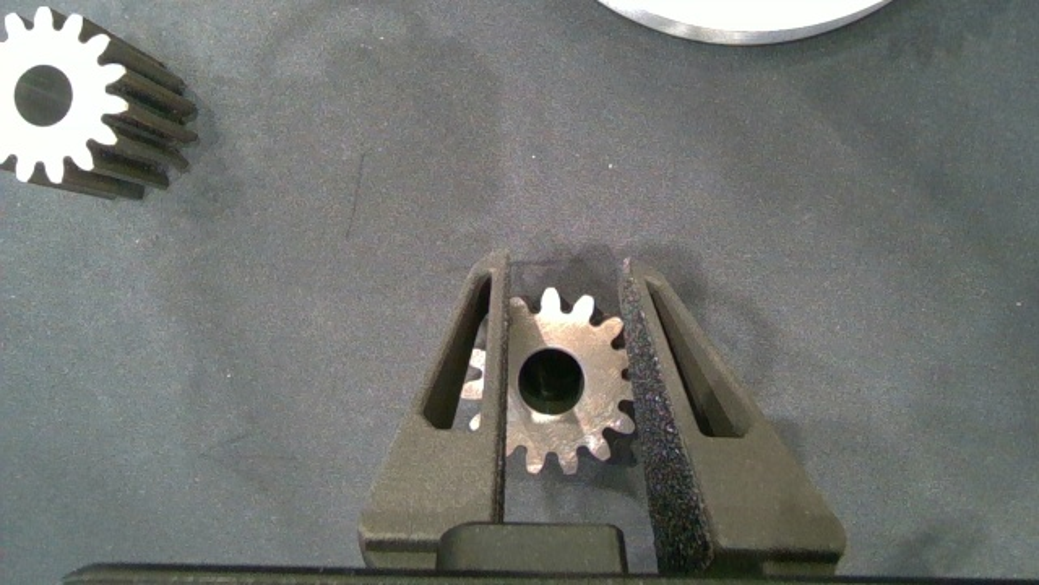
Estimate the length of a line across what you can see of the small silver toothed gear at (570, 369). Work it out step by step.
Actual size: about 3.6 cm
Endpoints: (570, 309), (570, 473)
Size in pixels = 473 - 309 = 164 px
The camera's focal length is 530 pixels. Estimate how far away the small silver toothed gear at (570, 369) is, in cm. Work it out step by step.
Distance = focal length * actual size / size in pixels = 530 * 3.6 / 164 = 11.6 cm
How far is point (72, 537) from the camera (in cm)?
15.0
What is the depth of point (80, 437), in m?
0.15
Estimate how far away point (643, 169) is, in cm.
14.0
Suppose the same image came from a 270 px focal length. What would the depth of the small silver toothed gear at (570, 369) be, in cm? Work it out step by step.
Distance = focal length * actual size / size in pixels = 270 * 3.6 / 164 = 5.9 cm
